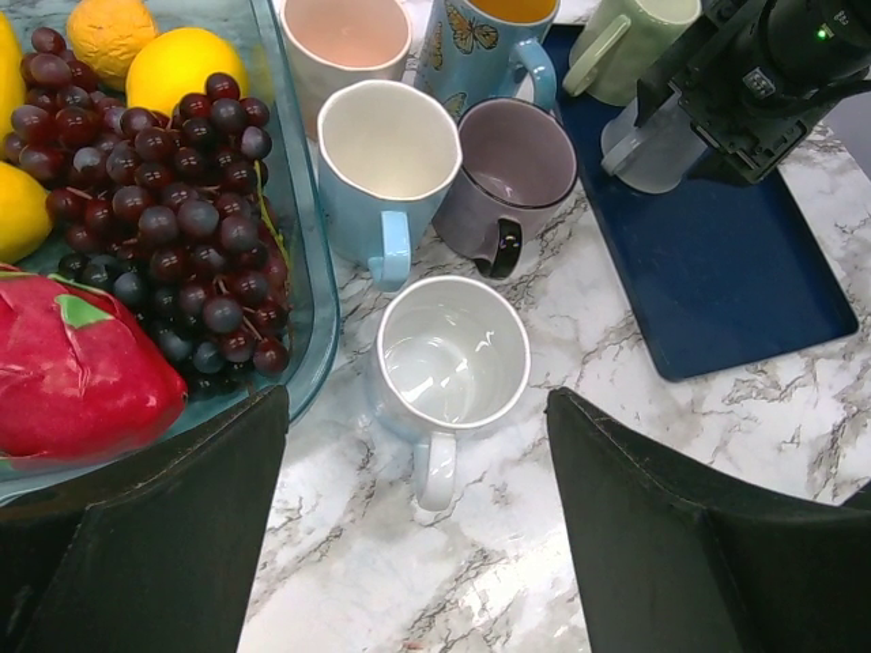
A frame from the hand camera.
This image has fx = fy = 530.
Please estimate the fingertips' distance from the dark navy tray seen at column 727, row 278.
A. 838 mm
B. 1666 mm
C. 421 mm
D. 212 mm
C. 421 mm
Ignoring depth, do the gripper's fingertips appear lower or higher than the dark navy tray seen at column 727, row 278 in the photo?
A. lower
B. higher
A. lower
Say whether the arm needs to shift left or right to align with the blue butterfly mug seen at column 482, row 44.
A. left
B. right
B. right
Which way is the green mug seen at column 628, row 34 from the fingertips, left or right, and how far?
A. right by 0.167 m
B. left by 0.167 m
A. right by 0.167 m
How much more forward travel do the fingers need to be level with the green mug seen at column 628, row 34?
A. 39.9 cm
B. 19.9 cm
A. 39.9 cm
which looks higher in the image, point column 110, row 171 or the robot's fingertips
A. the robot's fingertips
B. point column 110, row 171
B. point column 110, row 171
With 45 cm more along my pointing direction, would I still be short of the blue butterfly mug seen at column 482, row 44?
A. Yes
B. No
B. No
